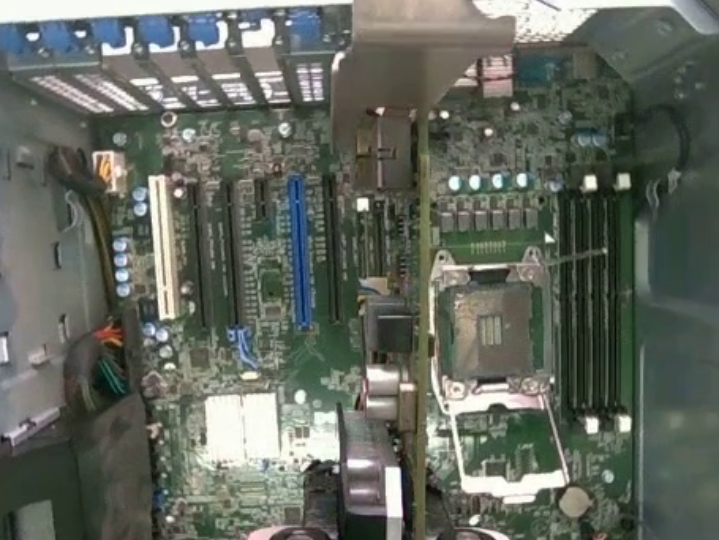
Estimate how far from the lens the spot at pixel x=476, y=141 is. Report lengths in mm.
Answer:
Its depth is about 385 millimetres.
What depth would a depth sensor at the camera report for the spot at pixel x=542, y=362 (mm)?
Answer:
Around 391 millimetres.
Need the farther of the spot at pixel x=37, y=351 and the spot at pixel x=637, y=245 from the camera.
Answer:
The farther one is the spot at pixel x=637, y=245.
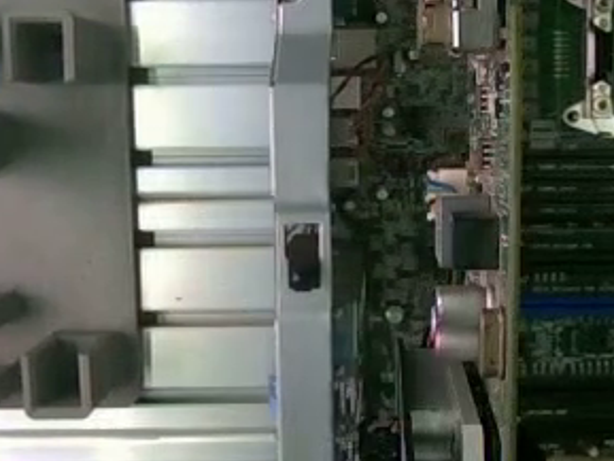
Estimate how far from the lens the spot at pixel x=527, y=411 is. Report lengths in mm.
Answer:
Its depth is about 395 millimetres.
What depth would a depth sensor at the camera report for the spot at pixel x=377, y=311 (mm)?
Answer:
Around 397 millimetres.
Need the farther of the spot at pixel x=13, y=383 and the spot at pixel x=504, y=18 from the camera.
Answer:
The farther one is the spot at pixel x=13, y=383.
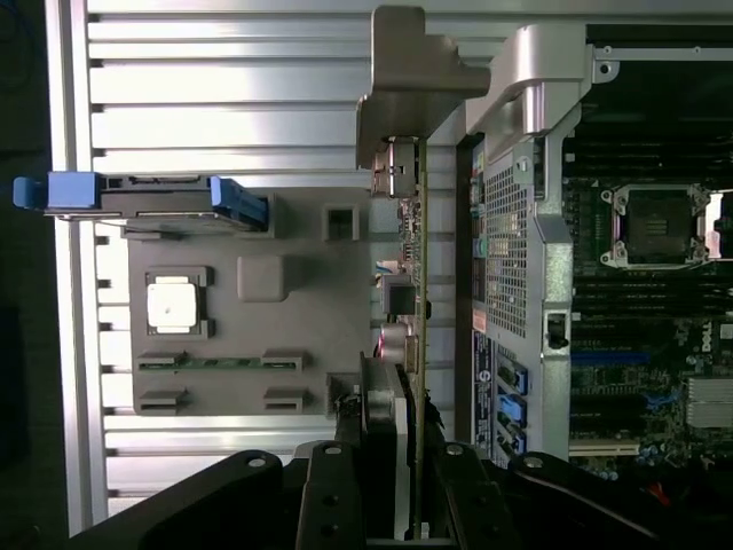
Estimate how far from the lens the spot at pixel x=78, y=213 is. Report lengths in mm.
Answer:
Its depth is about 256 millimetres.
What depth would a depth sensor at the camera report for the spot at pixel x=96, y=100 (mm)?
Answer:
Around 408 millimetres.
Need the farther of the spot at pixel x=188, y=267 and the spot at pixel x=36, y=29 from the camera.
Answer:
The farther one is the spot at pixel x=36, y=29.
